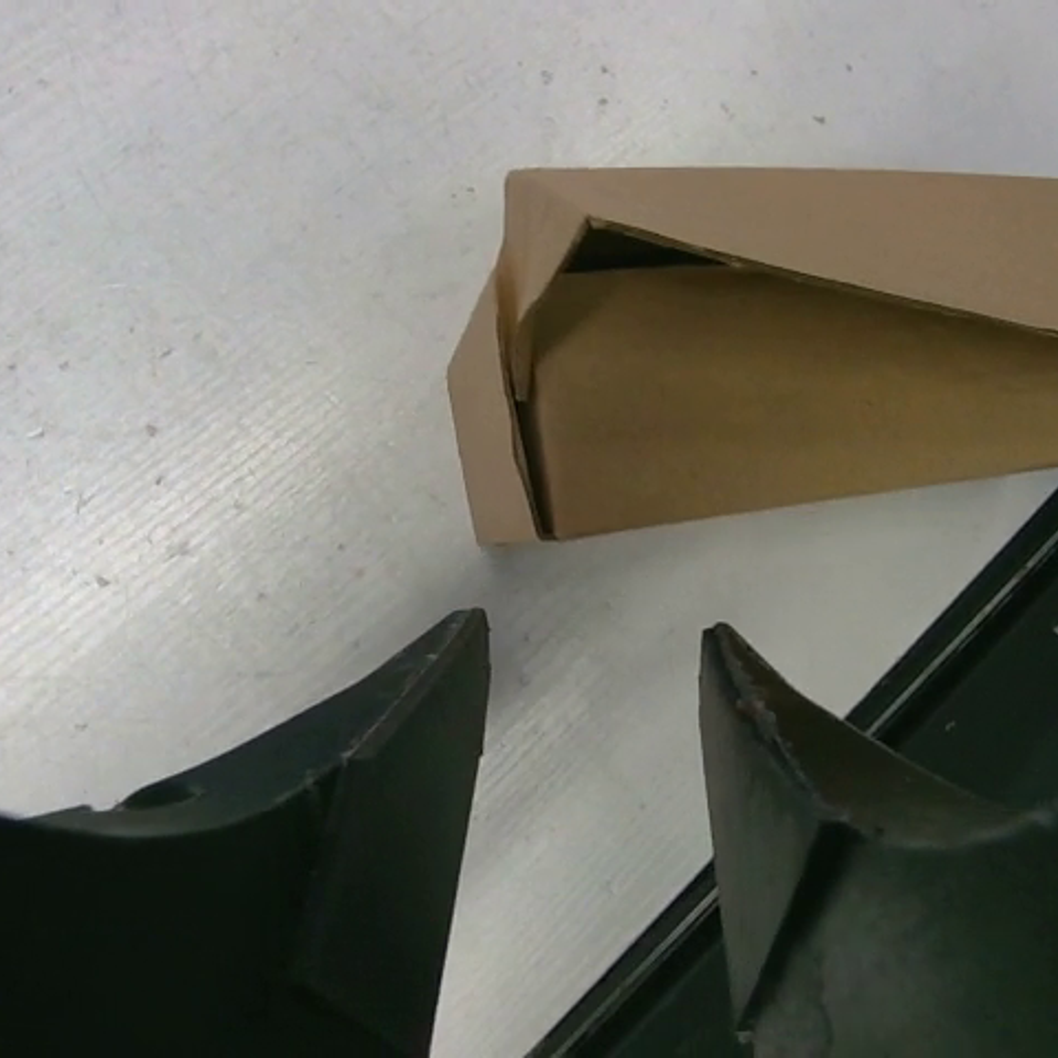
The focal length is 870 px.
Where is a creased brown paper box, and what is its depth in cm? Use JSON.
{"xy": [695, 342], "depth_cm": 15.8}
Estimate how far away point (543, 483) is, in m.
0.156
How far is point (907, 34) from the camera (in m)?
0.283
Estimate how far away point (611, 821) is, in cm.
25.0
